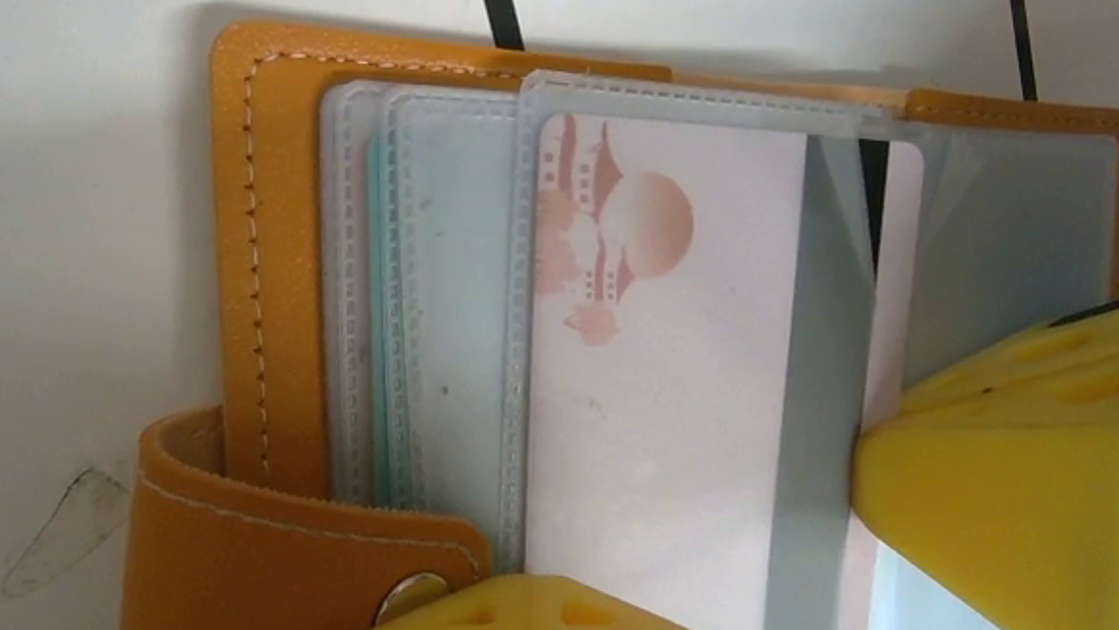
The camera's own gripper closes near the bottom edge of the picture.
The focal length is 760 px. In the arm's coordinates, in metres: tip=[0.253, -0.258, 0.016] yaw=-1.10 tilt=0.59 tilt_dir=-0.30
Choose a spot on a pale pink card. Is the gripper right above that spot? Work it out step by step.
Pale pink card: pixel (667, 220)
Going straight down, the gripper lands at: (498, 587)
Error right in the picture ≈ 0.016 m
Error up in the picture ≈ 0.048 m
Picture right, in the arm's axes = (cos(yaw), sin(yaw)) = (cos(-1.10), sin(-1.10)) = (0.454, -0.891)
Picture up, in the arm's axes = (-sin(yaw), cos(yaw)) = (0.891, 0.454)
Move = error right × picture right + error up × picture up = 0.016 × (0.454, -0.891) + 0.048 × (0.891, 0.454) = (0.050, 0.008) m
Goal = tip + move = (0.253, -0.258) + (0.050, 0.008) = (0.303, -0.250) m
Length of the move = √(0.050² + 0.008²) = 0.051 m
Lined up (within 0.02 m)? 0.051 ≥ 0.02, so no
